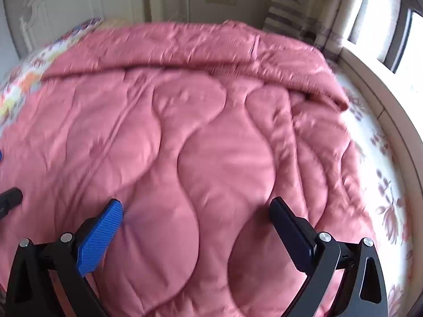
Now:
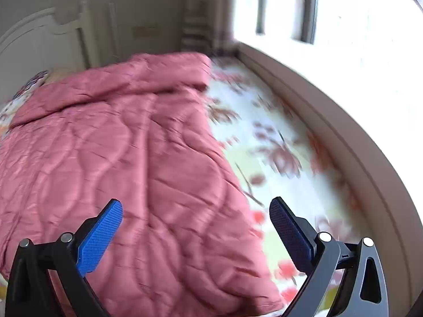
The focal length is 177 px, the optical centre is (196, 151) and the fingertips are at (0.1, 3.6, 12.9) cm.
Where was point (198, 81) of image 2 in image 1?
[341, 98]
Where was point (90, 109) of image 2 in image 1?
[186, 82]
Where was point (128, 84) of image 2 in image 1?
[251, 62]
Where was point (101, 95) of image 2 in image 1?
[205, 64]
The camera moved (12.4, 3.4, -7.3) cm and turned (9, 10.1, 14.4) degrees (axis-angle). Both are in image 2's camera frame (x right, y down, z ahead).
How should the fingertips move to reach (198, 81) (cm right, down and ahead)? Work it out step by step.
In image 1: (341, 98)
Lens distortion: too large to triangulate
Depth by eye ≈ 27.0 cm
Right of the camera ≈ 0.4 cm
Down from the camera ≈ -11.3 cm
From the fingertips = (right, down, depth) - fingertips = (0.4, -11.3, 27.0) - (0.1, 3.6, 12.9) = (0.3, -14.9, 14.1) cm
Between the fingers? no
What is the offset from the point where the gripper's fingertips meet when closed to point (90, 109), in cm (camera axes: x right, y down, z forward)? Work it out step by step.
In image 1: (186, 82)
Lens distortion: too large to triangulate
Depth by eye ≈ 25.1 cm
Right of the camera ≈ -17.6 cm
Down from the camera ≈ -7.0 cm
From the fingertips = (right, down, depth) - fingertips = (-17.6, -7.0, 25.1) - (0.1, 3.6, 12.9) = (-17.7, -10.6, 12.2) cm
Between the fingers? no
